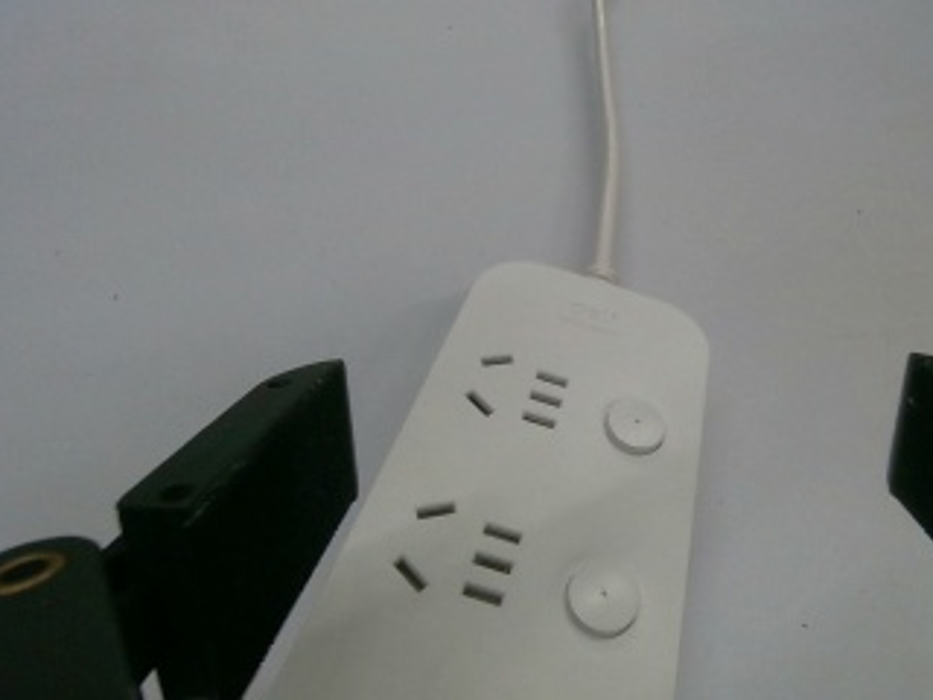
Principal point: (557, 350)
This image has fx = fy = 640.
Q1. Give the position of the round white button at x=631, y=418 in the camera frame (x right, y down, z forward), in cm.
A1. (1.7, 1.6, 15.0)

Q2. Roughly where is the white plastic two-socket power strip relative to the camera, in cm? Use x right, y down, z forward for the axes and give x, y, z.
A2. (-1.0, 4.6, 11.9)

